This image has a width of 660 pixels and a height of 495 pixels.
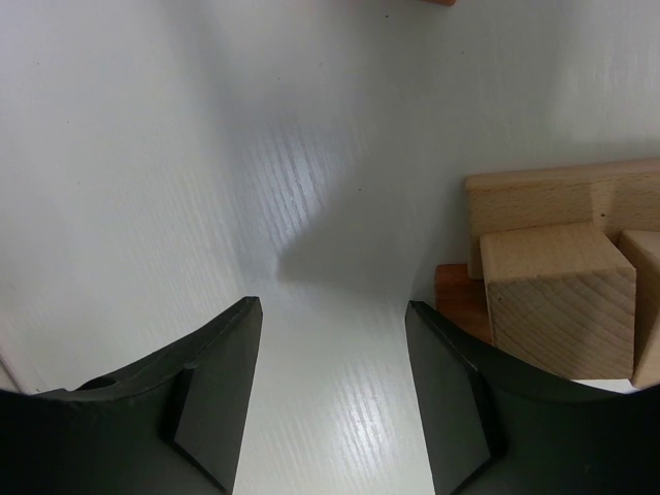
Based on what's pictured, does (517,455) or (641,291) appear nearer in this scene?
(517,455)

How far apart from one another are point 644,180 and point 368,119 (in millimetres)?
77

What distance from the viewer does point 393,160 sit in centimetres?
13.0

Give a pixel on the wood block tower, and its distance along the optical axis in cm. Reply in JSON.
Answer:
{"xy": [557, 299], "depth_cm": 9.2}

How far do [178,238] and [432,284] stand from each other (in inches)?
4.01

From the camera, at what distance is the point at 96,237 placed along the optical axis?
17.6 cm

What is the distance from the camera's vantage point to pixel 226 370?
0.341ft

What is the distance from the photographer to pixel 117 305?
19.0 centimetres

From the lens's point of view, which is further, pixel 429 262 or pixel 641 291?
pixel 429 262

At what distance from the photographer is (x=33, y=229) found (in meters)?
0.184

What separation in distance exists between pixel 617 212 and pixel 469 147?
0.043 meters

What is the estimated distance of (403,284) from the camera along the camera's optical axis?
0.147 meters

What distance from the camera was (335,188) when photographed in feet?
0.456

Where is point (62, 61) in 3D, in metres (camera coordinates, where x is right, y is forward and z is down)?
(-0.100, 0.146, -0.069)

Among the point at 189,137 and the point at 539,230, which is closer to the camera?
the point at 539,230

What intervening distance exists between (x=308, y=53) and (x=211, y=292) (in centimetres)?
10.2

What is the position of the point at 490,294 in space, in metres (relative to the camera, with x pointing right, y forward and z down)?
(0.036, 0.095, 0.010)

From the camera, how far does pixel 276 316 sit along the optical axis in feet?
0.552
